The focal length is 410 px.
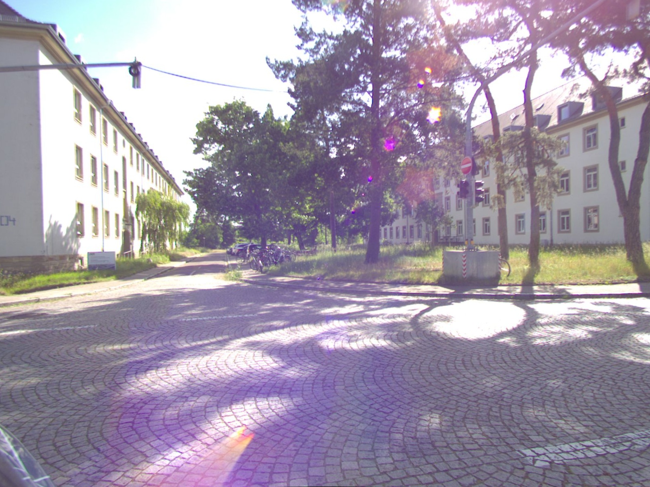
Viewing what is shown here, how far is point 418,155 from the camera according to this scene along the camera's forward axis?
18767 millimetres

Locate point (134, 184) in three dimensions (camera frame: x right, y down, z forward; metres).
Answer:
(-19.29, -5.89, 41.37)

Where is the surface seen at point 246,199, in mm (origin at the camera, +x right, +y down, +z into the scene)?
(-5761, -3123, 29844)

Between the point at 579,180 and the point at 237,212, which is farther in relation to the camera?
the point at 579,180

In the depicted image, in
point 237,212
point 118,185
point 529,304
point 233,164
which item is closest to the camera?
point 529,304

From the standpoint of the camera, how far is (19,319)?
29.0ft

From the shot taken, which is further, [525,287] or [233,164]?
[233,164]

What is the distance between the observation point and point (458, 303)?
32.1 feet

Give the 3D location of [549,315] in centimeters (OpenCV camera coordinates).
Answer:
(417, 130, 745)

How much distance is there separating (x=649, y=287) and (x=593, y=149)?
93.4 feet

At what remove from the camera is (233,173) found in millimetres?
29363

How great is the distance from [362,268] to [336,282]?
12.0 ft

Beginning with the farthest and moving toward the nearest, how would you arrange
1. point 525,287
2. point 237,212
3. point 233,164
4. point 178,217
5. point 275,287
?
point 178,217 → point 237,212 → point 233,164 → point 275,287 → point 525,287

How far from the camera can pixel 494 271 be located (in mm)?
13487

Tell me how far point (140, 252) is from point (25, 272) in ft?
67.9

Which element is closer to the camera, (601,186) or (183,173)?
(183,173)

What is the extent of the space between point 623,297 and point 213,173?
27859mm

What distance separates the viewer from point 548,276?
13633 millimetres

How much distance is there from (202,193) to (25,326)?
23.3 m

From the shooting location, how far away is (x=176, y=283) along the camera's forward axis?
16793 millimetres

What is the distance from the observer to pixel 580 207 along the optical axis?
3632 centimetres

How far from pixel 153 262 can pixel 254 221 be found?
31.0 feet

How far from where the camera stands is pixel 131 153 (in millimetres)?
40591
